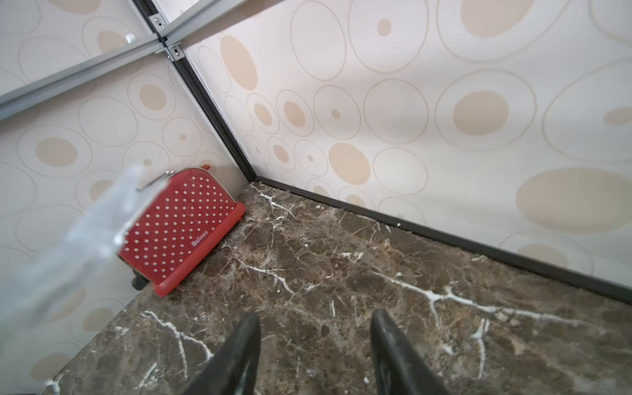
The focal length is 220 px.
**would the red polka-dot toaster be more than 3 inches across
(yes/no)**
Yes

